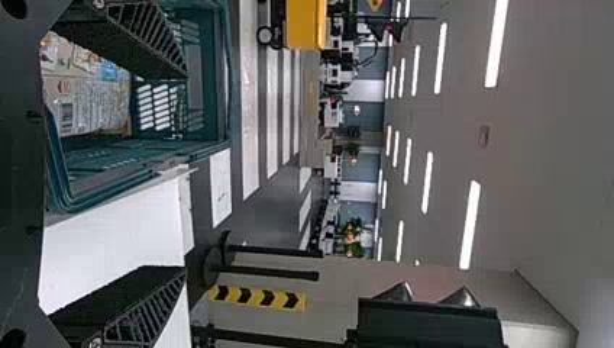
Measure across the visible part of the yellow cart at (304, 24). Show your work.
Real size ~ 60.1 cm
Endpoints: (270, 24), (325, 24)
Size in the image = 325 - 270 = 55 px
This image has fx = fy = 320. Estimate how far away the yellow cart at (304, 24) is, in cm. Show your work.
Depth = focal length * real size / size in the image = 320 * 60.1 / 55 = 349.7 cm
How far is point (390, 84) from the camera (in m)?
11.27
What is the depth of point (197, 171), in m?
2.25
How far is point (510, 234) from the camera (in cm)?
307.7
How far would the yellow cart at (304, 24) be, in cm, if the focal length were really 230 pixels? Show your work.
Depth = focal length * real size / size in the image = 230 * 60.1 / 55 = 251.3 cm
